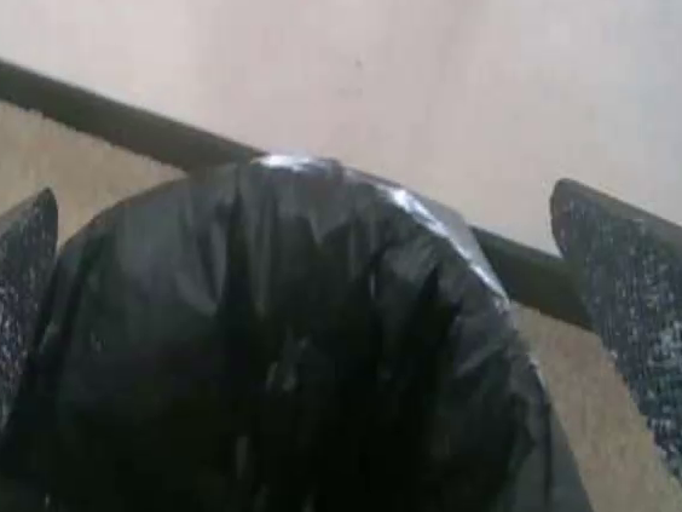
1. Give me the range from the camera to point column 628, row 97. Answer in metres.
0.489
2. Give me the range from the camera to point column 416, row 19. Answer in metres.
0.504
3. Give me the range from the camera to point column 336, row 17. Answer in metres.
0.525
